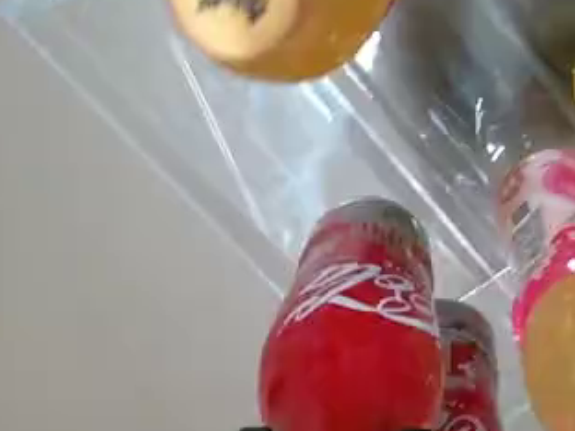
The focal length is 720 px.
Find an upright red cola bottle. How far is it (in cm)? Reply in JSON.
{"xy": [356, 350], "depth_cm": 17.2}
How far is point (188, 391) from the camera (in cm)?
58.4
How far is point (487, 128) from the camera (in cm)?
46.7
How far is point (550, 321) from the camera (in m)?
0.262
